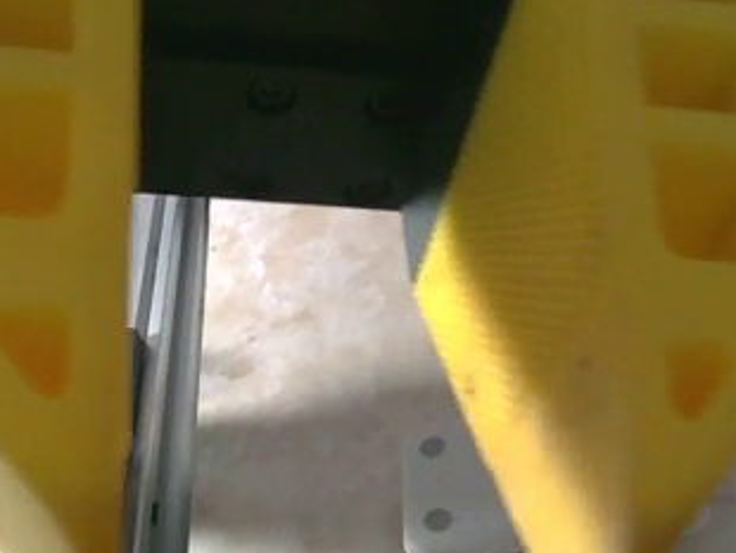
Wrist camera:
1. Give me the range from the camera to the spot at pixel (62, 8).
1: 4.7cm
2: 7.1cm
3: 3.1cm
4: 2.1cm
2
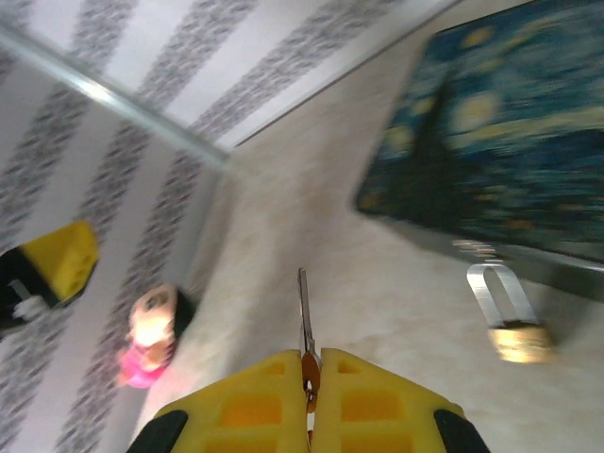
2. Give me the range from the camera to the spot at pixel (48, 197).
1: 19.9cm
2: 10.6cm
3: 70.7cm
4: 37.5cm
3
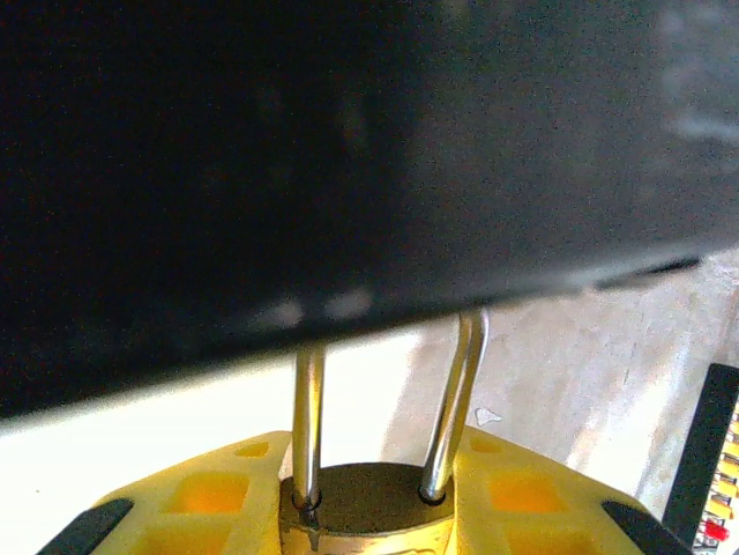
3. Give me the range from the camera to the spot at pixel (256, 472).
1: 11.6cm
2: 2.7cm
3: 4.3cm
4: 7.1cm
4
